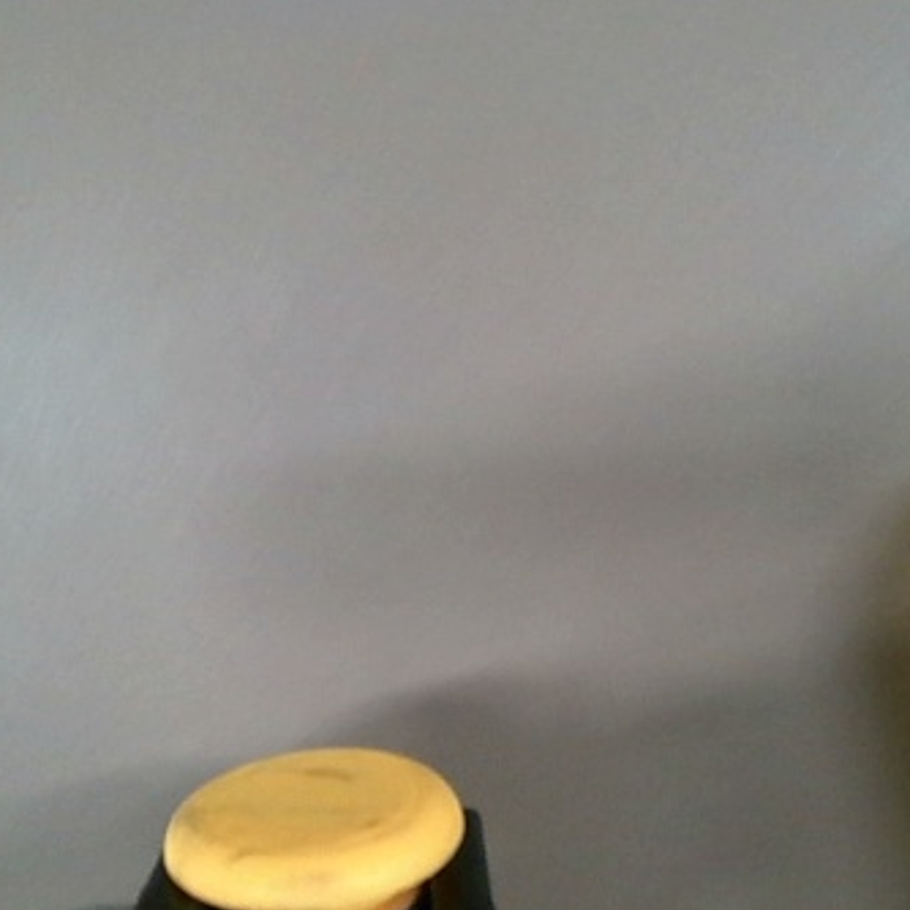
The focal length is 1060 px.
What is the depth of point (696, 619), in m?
0.211
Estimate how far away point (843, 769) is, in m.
0.212
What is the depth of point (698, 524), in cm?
21.0
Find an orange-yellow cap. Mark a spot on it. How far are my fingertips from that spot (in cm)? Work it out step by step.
Where the fingertips would meet: at (337, 873), depth ≈ 16.4 cm
Orange-yellow cap: at (311, 840), depth ≈ 13.5 cm
Forward = object depth - fingertip depth = 13.5 - 16.4 = -2.9 cm
Right of the fingertips ≈ -0.1 cm
Down from the fingertips ≈ -1.5 cm
Straight-line distance = sqrt(forward^2 + right^2 + down^2) = sqrt((-2.9)^2 + (-0.1)^2 + (-1.5)^2) = 3.3 cm
